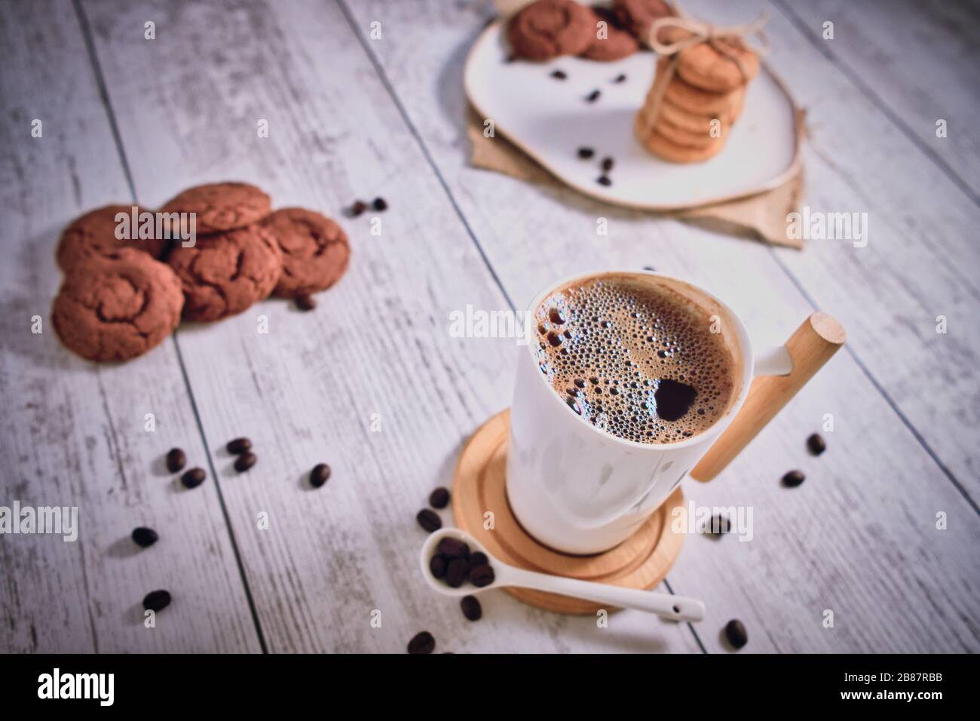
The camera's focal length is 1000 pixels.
line length the white ceramic spoon at pixel <561, 584> to the white ceramic mug at pixel <598, 463> = 3.3 in
line length the round wooden coaster at pixel <537, 556> to the chocolate cookie at pixel <117, 306> = 9.2 in
line length the pile of chocolate cookies at pixel <182, 271> to point <620, 373> = 9.3 in
line length point <616, 362> to point <721, 183> = 9.0 in
measured depth of the chocolate cookie at pixel <117, 306> = 19.0 in
